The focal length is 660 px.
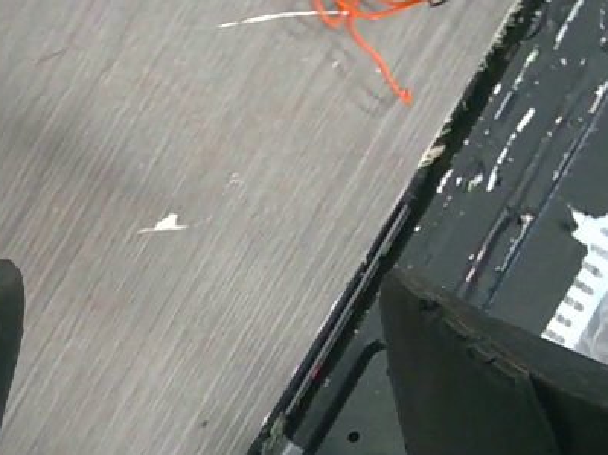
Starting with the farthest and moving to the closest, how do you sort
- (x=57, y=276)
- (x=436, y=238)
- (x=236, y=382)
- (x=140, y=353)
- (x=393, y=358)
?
(x=436, y=238) > (x=236, y=382) > (x=140, y=353) > (x=57, y=276) > (x=393, y=358)

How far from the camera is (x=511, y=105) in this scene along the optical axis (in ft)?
1.202

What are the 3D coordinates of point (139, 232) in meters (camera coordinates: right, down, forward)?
(-0.079, 0.002, 0.309)

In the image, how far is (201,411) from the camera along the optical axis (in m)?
0.337

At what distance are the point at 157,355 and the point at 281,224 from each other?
0.090 m

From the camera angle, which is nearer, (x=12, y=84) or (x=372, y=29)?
(x=12, y=84)

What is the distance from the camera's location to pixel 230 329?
33.5cm

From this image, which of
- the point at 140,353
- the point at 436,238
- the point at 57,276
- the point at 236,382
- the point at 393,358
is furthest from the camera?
the point at 436,238

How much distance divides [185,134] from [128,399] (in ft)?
0.441

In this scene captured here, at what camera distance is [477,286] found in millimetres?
378

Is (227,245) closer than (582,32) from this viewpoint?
Yes

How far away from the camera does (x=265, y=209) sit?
1.080 feet

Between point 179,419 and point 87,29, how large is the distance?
197 mm

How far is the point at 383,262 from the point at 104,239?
0.477 ft

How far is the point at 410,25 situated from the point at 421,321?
0.246m

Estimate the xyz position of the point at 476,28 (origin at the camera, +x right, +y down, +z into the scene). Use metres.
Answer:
(0.088, -0.103, 0.351)

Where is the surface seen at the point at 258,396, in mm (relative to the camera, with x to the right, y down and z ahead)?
(-25, 88, 347)

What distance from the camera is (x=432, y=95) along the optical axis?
349 millimetres

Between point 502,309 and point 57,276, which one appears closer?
point 57,276

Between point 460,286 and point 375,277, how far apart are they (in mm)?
51

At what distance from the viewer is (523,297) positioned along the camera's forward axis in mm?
386

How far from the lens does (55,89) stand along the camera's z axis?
0.929ft

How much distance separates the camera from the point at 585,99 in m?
0.380
